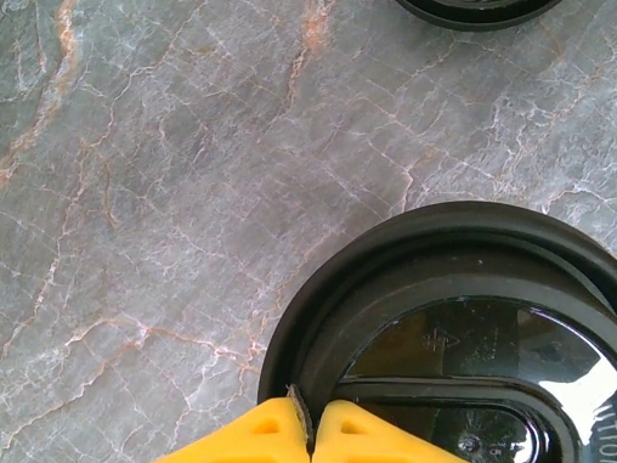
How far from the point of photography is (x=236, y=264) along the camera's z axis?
216 millimetres

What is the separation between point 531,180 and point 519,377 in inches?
5.19

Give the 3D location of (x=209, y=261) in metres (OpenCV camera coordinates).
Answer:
(-0.045, 0.014, 0.217)

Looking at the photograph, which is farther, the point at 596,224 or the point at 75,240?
the point at 75,240

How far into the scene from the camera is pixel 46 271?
8.87 inches

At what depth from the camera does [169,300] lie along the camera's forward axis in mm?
220

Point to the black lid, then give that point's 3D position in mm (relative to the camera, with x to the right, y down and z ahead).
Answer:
(493,360), at (36, 25, 92)

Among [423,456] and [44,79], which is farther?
[44,79]

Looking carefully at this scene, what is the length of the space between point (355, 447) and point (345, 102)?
0.534 ft

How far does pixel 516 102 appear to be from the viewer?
201mm

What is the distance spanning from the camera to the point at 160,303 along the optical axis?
0.22m

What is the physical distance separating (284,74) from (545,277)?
15.3 centimetres

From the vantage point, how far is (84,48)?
21.8cm

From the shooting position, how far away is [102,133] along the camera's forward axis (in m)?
0.22

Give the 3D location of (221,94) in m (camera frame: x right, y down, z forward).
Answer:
(-0.038, -0.060, 0.213)

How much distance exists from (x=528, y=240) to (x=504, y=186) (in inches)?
4.64

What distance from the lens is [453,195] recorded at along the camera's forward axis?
205 mm

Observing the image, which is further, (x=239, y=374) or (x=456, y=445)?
(x=239, y=374)
